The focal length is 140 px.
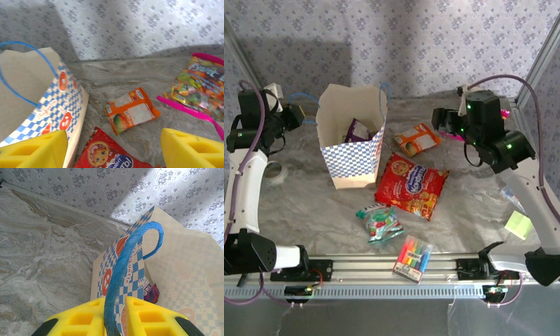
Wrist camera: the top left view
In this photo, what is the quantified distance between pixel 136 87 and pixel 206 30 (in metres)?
0.31

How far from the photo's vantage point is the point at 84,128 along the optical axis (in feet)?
1.62

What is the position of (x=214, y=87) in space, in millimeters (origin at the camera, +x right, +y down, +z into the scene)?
(304, 11, 403)

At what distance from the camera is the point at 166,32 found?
502 mm

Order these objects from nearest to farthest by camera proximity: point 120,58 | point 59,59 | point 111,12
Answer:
1. point 59,59
2. point 111,12
3. point 120,58

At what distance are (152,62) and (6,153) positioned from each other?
578mm

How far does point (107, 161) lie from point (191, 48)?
0.51 m

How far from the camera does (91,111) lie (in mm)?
523

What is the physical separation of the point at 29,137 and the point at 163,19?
19.93 inches

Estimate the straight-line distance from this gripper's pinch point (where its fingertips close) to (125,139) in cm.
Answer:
37.4

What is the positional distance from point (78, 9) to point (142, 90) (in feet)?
1.22

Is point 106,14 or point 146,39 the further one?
point 146,39

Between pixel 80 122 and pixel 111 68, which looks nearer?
pixel 80 122

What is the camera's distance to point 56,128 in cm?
31.4

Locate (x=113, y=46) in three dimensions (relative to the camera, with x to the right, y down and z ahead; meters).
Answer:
(0.006, -0.165, 0.602)

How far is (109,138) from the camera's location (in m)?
0.42

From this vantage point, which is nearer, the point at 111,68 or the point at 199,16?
the point at 199,16

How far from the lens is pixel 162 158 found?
1.254 feet

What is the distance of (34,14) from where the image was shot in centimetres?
52.8

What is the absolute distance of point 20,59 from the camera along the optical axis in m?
0.39

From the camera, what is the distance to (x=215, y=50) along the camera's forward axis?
0.53 metres

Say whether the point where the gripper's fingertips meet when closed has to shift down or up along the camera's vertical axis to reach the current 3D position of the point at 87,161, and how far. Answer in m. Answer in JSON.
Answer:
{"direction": "down", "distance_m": 0.183}

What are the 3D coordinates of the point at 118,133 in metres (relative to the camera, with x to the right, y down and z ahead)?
(0.018, 0.155, 0.429)

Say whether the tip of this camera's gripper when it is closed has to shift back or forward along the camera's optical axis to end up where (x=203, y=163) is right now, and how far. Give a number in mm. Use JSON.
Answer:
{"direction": "back", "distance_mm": 39}

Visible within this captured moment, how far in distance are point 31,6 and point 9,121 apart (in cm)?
41.2

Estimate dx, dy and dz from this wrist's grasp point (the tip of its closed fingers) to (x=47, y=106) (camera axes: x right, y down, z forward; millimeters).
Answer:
(-133, 10, 180)

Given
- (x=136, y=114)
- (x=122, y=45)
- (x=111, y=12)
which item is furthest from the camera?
(x=122, y=45)
